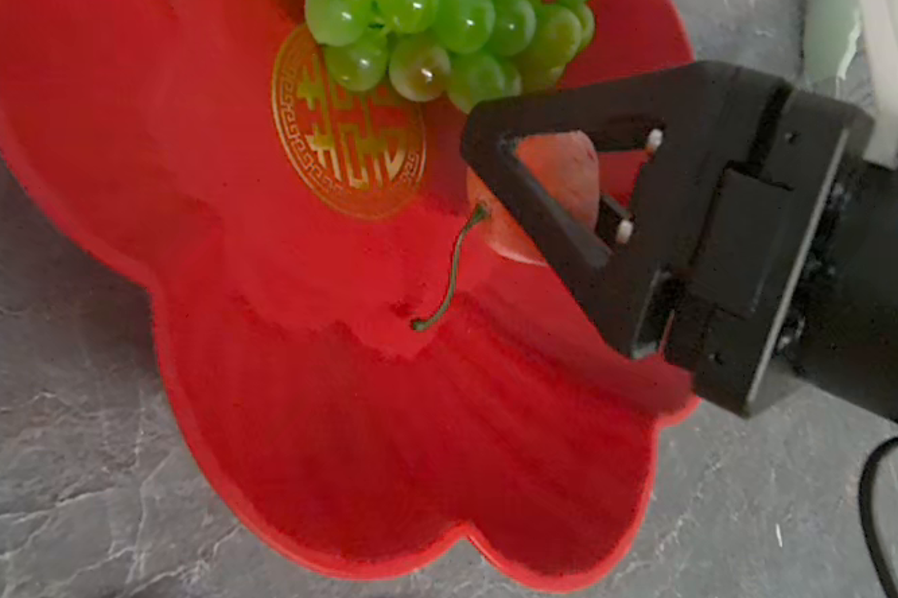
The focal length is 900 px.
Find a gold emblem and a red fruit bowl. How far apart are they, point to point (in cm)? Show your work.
Gold emblem: at (352, 139), depth ≈ 27.1 cm
Red fruit bowl: at (271, 195), depth ≈ 24.5 cm
Difference in the image plane ≈ 2.5 cm
Depth difference = 27.1 - 24.5 = 2.6 cm
Distance = sqrt(difference in the image plane^2 + depth difference^2) = sqrt(2.5^2 + 2.6^2) = 3.6 cm
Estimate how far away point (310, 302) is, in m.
0.245
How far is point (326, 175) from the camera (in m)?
0.260
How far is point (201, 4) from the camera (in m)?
0.244
